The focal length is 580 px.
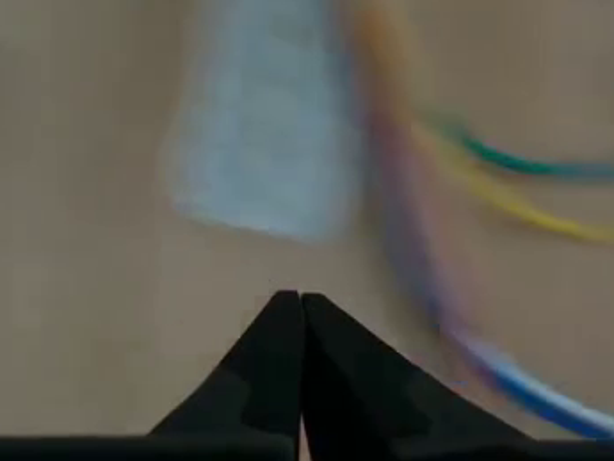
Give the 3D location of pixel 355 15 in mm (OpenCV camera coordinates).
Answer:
(20, -93, 251)

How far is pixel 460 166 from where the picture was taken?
240 mm

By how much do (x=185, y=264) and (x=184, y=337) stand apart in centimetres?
2.9

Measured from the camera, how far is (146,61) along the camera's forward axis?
0.244m

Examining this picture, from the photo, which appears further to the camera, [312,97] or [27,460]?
[312,97]

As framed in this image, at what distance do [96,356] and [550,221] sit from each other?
187 millimetres

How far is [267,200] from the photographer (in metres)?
0.235

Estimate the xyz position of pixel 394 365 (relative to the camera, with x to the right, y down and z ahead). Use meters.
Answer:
(0.011, 0.018, 0.077)

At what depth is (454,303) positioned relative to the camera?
0.755 feet

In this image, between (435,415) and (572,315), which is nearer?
(435,415)

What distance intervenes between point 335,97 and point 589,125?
0.338 ft

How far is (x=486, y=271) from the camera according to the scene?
23.3cm

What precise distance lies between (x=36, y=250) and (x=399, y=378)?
198mm

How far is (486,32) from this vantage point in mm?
251

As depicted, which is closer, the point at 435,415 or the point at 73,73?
the point at 435,415

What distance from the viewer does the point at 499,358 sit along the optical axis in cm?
22.7

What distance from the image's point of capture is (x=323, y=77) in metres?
0.246
